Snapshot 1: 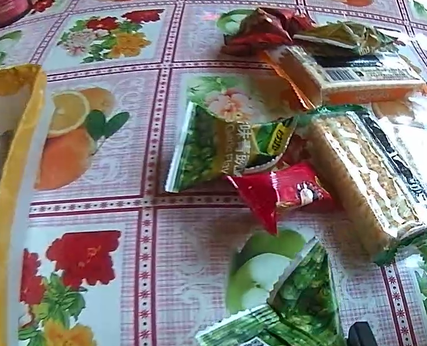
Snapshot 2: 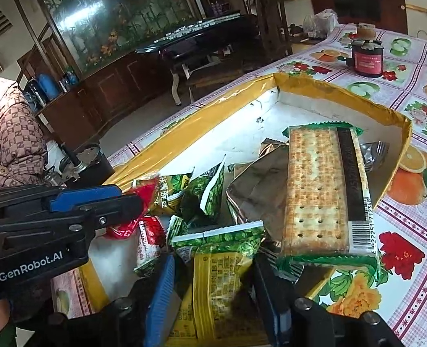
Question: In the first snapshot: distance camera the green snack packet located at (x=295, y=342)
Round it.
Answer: 8 centimetres

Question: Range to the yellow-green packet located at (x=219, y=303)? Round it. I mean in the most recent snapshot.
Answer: 9 centimetres

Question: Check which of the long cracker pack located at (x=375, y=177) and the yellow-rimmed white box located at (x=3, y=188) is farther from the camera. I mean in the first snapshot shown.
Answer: the long cracker pack

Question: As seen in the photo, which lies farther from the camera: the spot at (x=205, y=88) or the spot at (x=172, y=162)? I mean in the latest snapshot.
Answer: the spot at (x=205, y=88)

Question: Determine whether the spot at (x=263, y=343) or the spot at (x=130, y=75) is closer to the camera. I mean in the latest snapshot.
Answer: the spot at (x=263, y=343)

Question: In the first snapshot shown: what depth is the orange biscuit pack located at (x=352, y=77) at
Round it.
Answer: 22 centimetres

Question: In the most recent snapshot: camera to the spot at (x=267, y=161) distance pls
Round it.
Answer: 16 centimetres

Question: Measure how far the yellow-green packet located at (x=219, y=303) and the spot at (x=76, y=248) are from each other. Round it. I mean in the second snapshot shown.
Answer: 7 centimetres

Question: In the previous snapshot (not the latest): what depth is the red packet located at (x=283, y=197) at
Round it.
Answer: 15 centimetres

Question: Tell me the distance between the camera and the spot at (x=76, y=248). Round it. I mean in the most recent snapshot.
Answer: 9 centimetres

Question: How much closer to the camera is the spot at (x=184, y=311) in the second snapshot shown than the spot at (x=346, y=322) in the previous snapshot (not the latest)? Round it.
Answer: 5 centimetres

